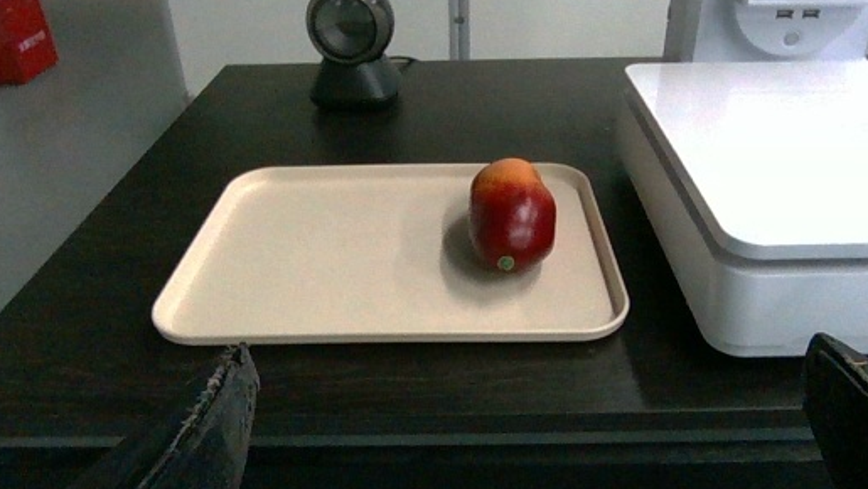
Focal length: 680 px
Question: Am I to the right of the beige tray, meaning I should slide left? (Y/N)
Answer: Y.

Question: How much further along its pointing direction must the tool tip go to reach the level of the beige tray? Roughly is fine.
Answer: Roughly 336 millimetres.

